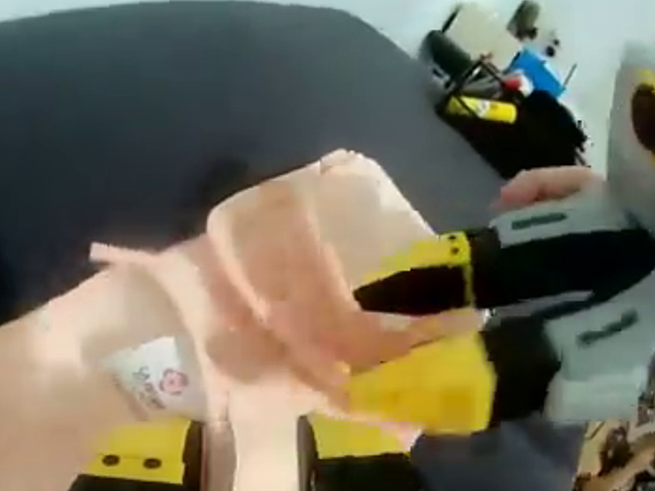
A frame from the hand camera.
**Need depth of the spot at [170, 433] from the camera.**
It's roughly 94 millimeters from the lens.

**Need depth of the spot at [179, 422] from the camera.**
It's roughly 100 millimeters from the lens.

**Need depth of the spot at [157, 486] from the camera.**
It's roughly 73 millimeters from the lens.

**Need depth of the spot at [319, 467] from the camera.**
It's roughly 85 millimeters from the lens.

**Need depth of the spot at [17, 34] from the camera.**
It's roughly 179 millimeters from the lens.

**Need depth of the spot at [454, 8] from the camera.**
It's roughly 1000 millimeters from the lens.

